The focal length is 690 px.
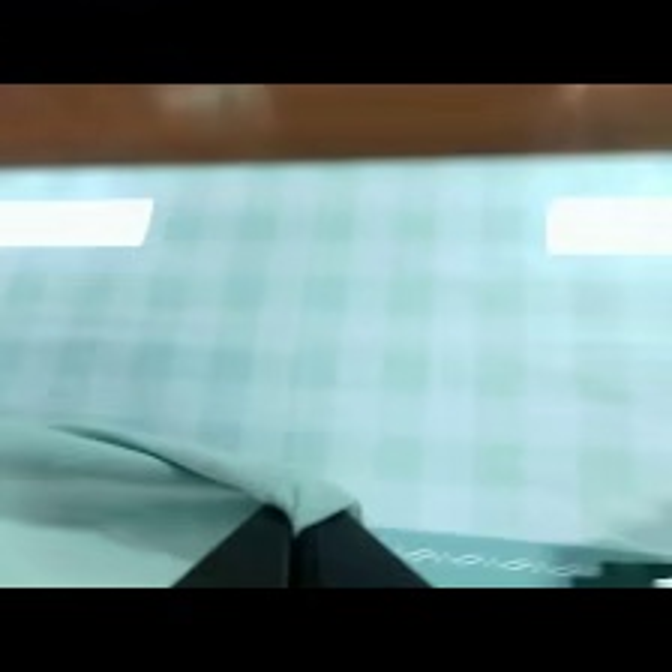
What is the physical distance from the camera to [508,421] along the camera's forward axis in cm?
56.7

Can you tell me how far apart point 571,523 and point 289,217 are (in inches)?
15.30

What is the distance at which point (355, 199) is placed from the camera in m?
0.693

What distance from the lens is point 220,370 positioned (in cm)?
63.6

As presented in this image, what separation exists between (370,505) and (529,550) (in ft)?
0.408

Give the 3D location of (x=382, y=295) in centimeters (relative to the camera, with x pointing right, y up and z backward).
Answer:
(8.5, 7.3, -64.1)

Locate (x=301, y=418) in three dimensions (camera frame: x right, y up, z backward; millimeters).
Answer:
(9, -40, -602)

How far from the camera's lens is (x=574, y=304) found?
60.4 centimetres

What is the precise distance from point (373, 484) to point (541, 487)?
131mm

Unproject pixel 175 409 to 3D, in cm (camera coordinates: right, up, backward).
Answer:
(-10.6, -3.3, -62.8)

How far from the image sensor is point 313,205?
0.699m

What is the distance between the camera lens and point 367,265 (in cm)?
65.9

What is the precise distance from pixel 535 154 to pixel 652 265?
157 millimetres

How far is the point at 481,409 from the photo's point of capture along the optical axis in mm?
576

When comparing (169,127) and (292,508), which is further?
(169,127)

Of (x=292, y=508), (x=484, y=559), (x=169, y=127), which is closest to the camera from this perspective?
(x=292, y=508)

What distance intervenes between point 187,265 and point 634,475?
0.445m

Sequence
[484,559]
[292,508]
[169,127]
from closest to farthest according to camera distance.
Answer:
[292,508]
[484,559]
[169,127]

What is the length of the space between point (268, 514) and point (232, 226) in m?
0.568

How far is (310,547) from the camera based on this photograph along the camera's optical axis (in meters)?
0.165

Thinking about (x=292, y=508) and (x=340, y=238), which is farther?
(x=340, y=238)

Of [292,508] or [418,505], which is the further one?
[418,505]

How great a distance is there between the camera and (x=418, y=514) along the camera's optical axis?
1.796 feet
